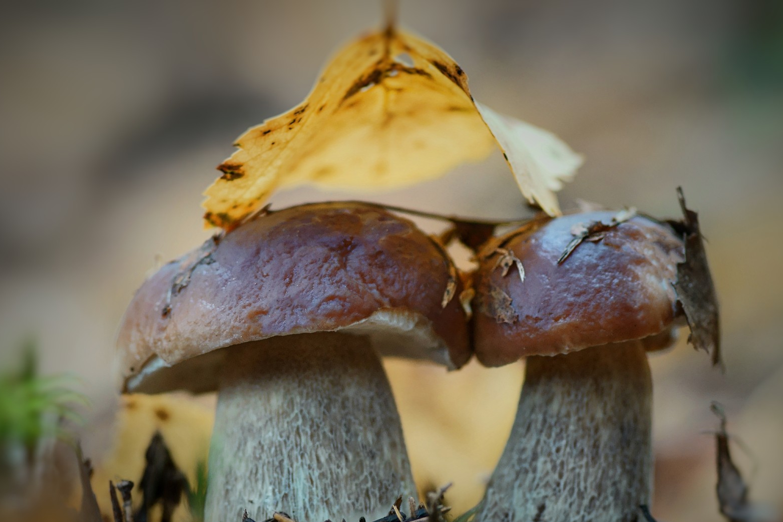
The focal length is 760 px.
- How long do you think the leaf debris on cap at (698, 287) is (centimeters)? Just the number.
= 3.8
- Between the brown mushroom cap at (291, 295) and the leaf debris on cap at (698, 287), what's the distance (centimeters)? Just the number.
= 8.7
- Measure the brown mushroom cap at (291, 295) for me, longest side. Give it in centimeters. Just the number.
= 7.4
